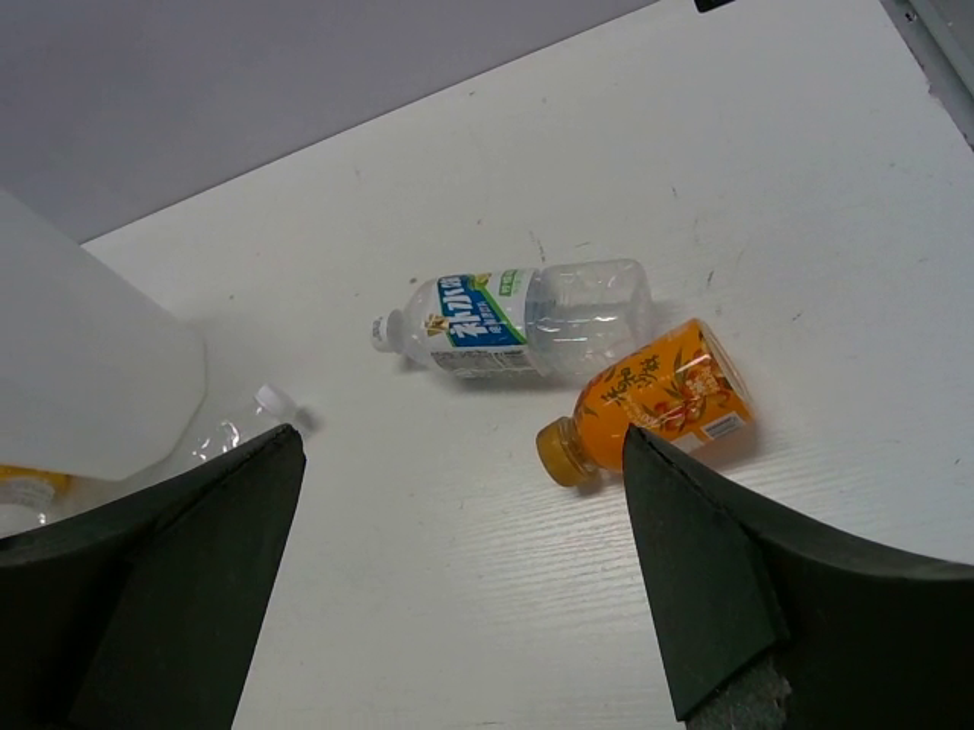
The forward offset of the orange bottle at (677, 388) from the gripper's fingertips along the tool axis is 10.6 centimeters.
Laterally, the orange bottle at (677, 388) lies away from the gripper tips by 10.3 centimeters right.
